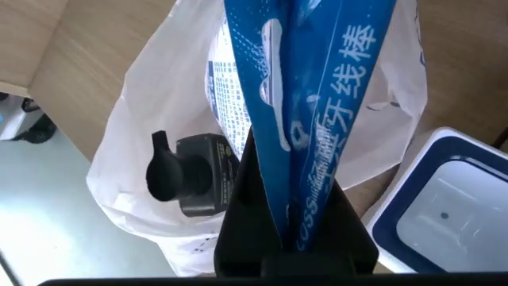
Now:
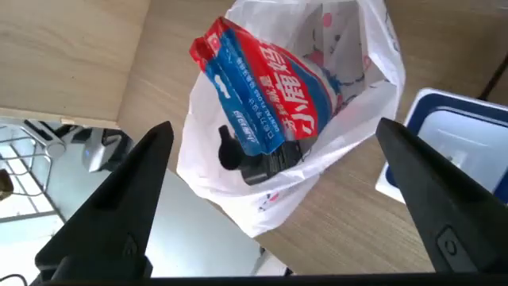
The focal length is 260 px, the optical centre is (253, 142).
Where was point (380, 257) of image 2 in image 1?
out of view
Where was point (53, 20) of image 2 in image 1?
out of view
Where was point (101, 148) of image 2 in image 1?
[21, 114]
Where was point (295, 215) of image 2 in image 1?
hidden
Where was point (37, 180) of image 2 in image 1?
out of view
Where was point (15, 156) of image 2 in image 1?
out of view
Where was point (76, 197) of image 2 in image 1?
out of view
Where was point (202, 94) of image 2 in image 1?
[144, 76]
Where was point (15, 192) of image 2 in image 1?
out of view
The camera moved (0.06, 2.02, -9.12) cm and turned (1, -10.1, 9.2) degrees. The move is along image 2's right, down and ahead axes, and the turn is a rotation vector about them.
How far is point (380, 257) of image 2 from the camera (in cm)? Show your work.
In image 1: out of view, so can't triangulate
Depth ≈ 29.0 cm
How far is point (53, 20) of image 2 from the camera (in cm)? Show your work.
In image 1: out of view, so can't triangulate
Depth ≈ 45.1 cm
